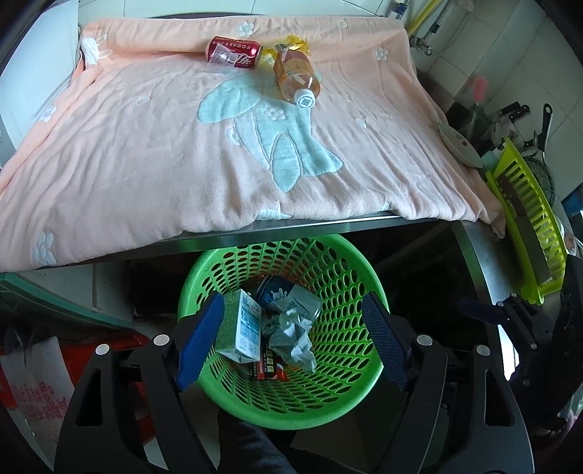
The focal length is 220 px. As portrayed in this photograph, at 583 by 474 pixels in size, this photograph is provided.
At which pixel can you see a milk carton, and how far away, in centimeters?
(242, 329), 31.2 centimeters

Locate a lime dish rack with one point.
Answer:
(518,240)

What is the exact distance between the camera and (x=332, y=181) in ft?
0.836

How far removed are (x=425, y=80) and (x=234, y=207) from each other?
864 millimetres

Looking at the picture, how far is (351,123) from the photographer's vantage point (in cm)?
35.9

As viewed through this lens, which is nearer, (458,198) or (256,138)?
(256,138)

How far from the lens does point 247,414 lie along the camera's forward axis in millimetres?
178

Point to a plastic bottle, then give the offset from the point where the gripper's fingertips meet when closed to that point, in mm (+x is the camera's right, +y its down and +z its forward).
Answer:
(296,75), offset (5, -285, 158)

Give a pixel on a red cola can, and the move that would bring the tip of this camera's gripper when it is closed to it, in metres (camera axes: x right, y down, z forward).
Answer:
(235, 53), offset (-0.116, -0.397, 0.198)

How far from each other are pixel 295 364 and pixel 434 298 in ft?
1.499

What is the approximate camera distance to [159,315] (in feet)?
2.347

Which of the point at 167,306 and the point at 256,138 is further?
the point at 167,306

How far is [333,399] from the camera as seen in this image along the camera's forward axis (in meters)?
0.232

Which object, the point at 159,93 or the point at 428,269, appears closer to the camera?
the point at 159,93

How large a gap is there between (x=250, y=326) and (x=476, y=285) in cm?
42.4

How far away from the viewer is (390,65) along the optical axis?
0.443 metres

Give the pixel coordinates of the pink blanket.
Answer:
(146, 153)

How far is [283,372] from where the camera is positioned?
34.5 centimetres

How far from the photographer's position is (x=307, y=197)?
225 mm

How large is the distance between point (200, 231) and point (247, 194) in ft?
0.186

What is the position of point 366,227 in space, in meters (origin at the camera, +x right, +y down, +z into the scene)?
(0.094, -0.011, 0.279)

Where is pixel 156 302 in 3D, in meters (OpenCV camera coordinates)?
(-0.491, 0.240, 0.672)

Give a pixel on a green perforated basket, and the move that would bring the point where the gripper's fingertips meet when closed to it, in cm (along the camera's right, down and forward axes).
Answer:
(338, 287), offset (7.4, 5.0, 22.6)
